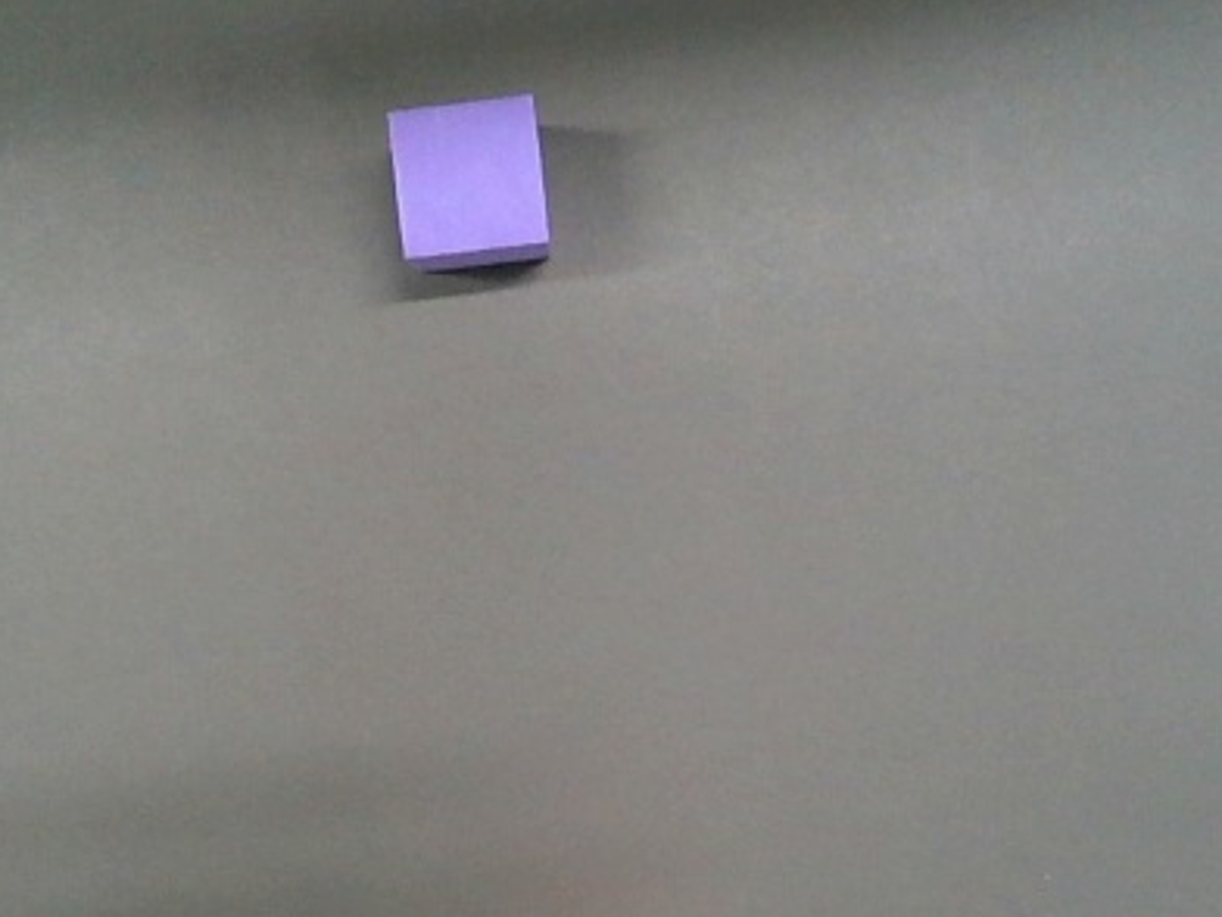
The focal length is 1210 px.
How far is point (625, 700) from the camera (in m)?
0.591
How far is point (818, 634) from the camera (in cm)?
58.4
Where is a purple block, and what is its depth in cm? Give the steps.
Location: (466, 160)
Endpoints: (460, 104), (478, 265)
Span in pixels = √((478 − 460)² + (265 − 104)²) = 162 px
Physical span ≈ 6.6 cm
Distance = focal length × physical span / span in pixels = 1210 × 6.6 / 162 = 49.3 cm
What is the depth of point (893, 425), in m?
0.567
